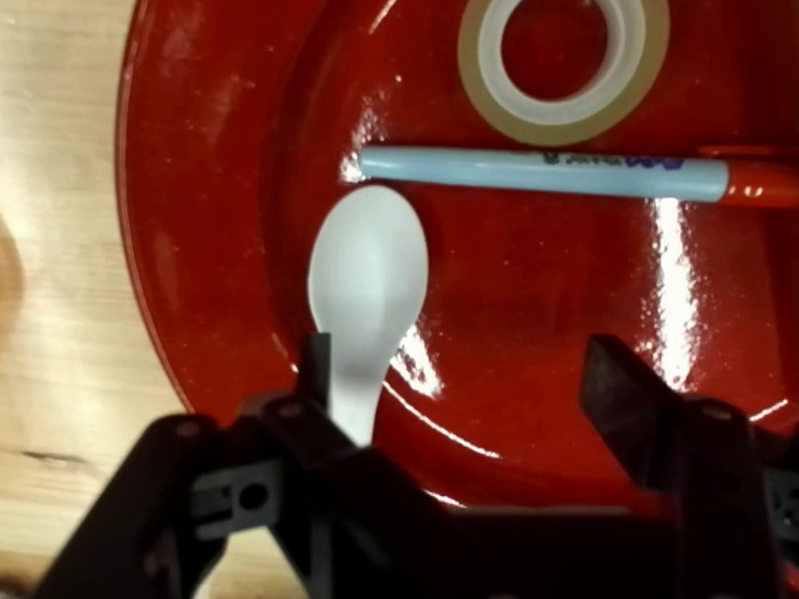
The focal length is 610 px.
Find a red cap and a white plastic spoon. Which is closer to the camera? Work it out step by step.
Red cap: at (761, 185), depth ≈ 14.9 cm
White plastic spoon: at (369, 265), depth ≈ 17.0 cm
Compare the depths: 14.9 < 17.0
Closer to the camera: red cap
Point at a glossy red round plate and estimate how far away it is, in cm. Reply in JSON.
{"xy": [198, 208], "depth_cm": 16.0}
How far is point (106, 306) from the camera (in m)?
0.198
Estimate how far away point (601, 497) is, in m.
0.191
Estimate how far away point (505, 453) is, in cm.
19.4
